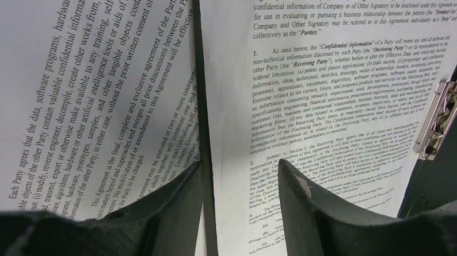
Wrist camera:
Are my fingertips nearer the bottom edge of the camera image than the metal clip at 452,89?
yes
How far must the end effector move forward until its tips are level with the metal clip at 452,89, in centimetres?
8.4 cm
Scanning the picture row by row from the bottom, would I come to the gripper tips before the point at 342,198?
no
